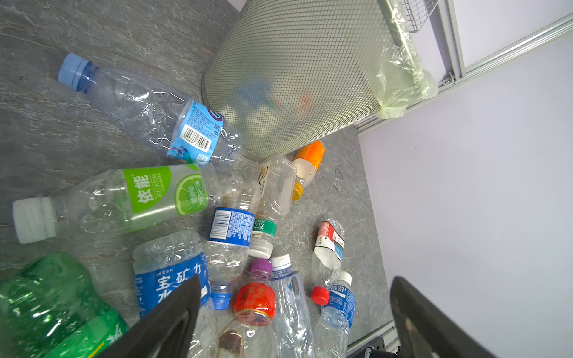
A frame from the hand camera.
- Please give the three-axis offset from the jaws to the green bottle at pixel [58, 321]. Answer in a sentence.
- Expressed in the hand's own frame, the displacement to the green bottle at pixel [58, 321] is 15.9 cm left, 5.9 cm down and 2.3 cm forward.
